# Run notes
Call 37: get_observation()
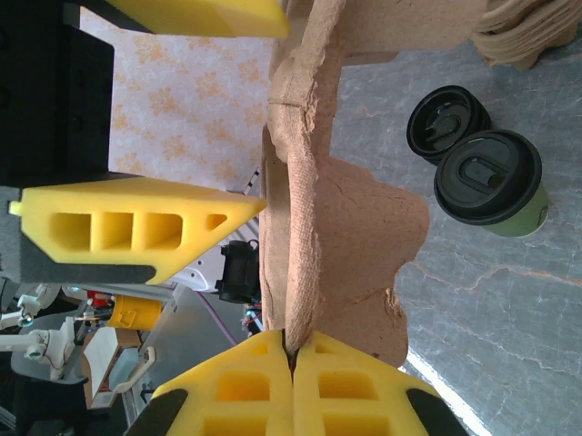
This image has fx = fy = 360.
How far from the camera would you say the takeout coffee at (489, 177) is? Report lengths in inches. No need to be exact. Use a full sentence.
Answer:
The takeout coffee at (489, 177) appears at a camera distance of 12 inches.
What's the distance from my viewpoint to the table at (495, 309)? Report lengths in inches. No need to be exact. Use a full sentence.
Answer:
The distance from the camera to the table at (495, 309) is 15 inches.
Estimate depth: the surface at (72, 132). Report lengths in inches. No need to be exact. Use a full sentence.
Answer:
The surface at (72, 132) has a depth from the camera of 5 inches.
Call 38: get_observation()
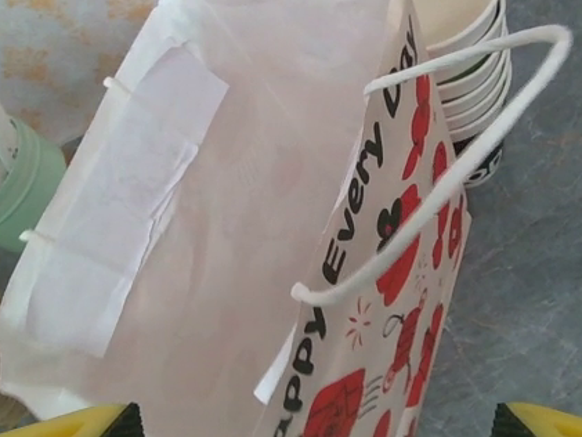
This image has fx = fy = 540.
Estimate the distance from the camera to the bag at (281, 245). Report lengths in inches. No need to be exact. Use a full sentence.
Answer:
From where the picture was taken, the bag at (281, 245) is about 15 inches away.
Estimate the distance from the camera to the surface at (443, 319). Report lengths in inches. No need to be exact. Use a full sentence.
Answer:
The camera is separated from the surface at (443, 319) by 16 inches.
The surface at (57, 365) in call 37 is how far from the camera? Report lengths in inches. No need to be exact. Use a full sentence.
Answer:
From where the picture was taken, the surface at (57, 365) in call 37 is about 46 inches away.
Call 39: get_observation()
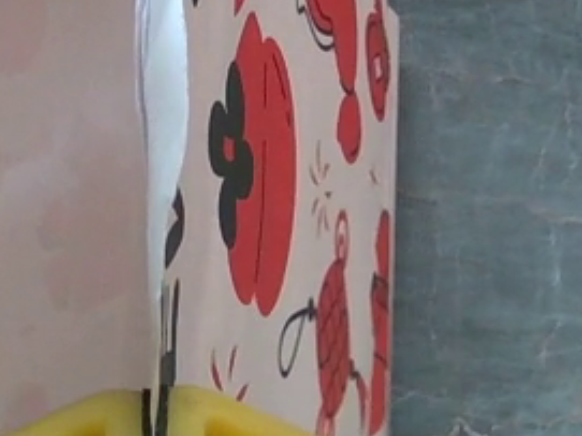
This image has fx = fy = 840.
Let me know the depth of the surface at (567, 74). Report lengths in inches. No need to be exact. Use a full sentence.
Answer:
Measured from the camera, the surface at (567, 74) is 14 inches away.
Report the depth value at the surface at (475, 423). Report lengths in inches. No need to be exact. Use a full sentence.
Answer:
The surface at (475, 423) lies at roughly 14 inches from the camera.
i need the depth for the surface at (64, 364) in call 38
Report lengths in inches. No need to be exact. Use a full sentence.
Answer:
In camera coordinates, the surface at (64, 364) in call 38 has a depth of 9 inches.
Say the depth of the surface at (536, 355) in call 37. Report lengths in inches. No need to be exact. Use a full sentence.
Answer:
Looking through the camera, the surface at (536, 355) in call 37 is about 13 inches away.
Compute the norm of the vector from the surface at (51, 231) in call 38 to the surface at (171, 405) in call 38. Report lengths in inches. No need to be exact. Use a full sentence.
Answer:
The direct distance between the surface at (51, 231) in call 38 and the surface at (171, 405) in call 38 works out to 5 inches.
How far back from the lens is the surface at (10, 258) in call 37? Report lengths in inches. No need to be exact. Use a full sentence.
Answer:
Looking through the camera, the surface at (10, 258) in call 37 is about 4 inches away.
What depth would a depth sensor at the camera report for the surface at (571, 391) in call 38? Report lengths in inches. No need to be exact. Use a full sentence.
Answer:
The range from the camera to the surface at (571, 391) in call 38 is 14 inches.
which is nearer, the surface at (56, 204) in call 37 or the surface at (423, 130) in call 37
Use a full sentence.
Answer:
Looking at the surface at (56, 204) in call 37 and the surface at (423, 130) in call 37, what sits nearer the lens is the surface at (56, 204) in call 37.
